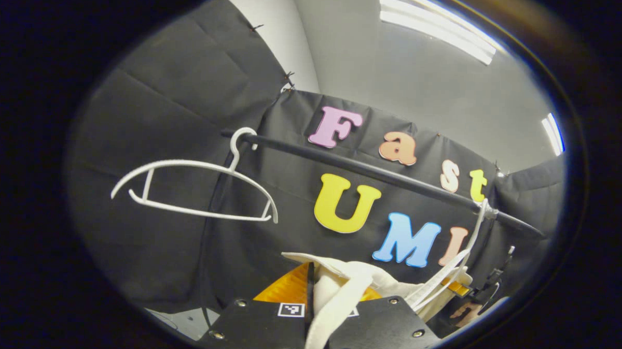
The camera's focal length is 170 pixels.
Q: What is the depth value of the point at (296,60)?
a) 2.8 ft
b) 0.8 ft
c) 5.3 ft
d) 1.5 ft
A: c
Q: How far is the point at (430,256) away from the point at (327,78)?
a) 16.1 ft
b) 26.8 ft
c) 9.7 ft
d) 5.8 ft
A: c
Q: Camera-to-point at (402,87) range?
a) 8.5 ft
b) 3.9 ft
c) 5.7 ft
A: c
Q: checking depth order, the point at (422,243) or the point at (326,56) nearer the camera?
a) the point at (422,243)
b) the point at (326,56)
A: a
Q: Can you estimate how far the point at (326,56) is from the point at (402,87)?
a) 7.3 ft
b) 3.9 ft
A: b
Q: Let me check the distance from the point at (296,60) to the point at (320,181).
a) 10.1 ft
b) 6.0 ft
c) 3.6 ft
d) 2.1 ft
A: b
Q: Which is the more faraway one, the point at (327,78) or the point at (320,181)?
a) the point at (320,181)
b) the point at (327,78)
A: b
